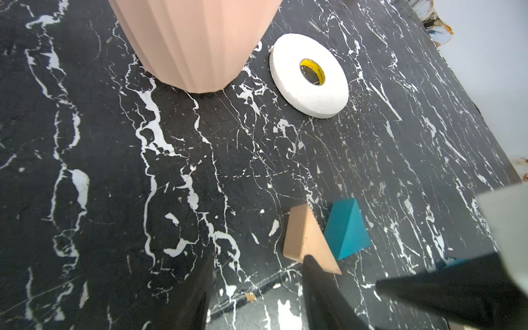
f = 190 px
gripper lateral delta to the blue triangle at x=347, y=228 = 3.0 inches right.
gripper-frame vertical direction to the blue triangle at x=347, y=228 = Down.
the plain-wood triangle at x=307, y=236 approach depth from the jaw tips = 1.6 inches.
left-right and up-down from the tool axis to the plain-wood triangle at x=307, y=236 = 1.5 inches right, then 1.1 inches down.
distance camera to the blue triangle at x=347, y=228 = 6.2 inches.
